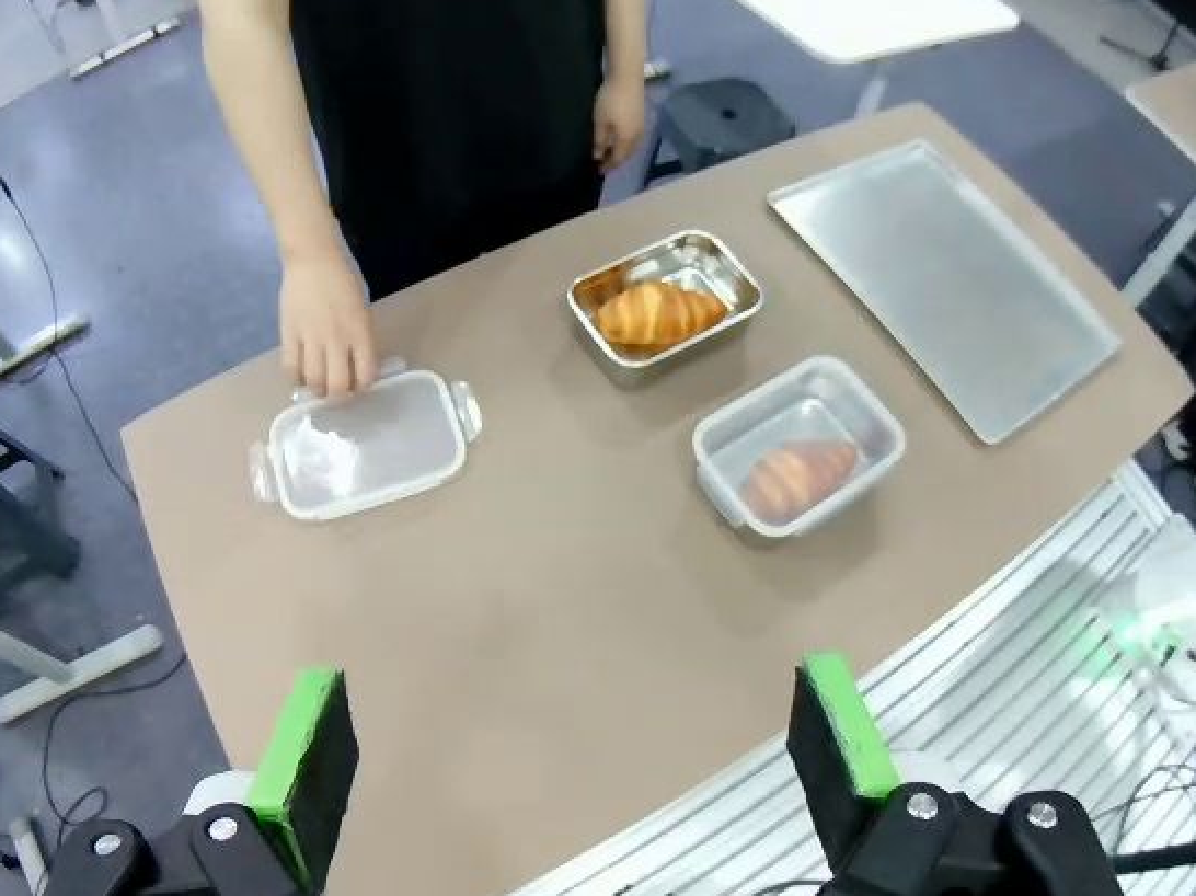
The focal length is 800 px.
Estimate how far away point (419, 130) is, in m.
0.788
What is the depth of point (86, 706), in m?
1.497
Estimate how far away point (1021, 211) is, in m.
0.963
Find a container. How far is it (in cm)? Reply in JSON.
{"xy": [693, 257], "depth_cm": 85.9}
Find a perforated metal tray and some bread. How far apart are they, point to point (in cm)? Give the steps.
Perforated metal tray: pixel (947, 272), depth ≈ 89.5 cm
Bread: pixel (649, 316), depth ≈ 79.2 cm
Gap in the image plane ≈ 39.7 cm
Depth gap = 89.5 - 79.2 = 10.3 cm
Distance = √(gap in the image plane² + depth gap²) = √(39.7² + 10.3²) = 41.0 cm
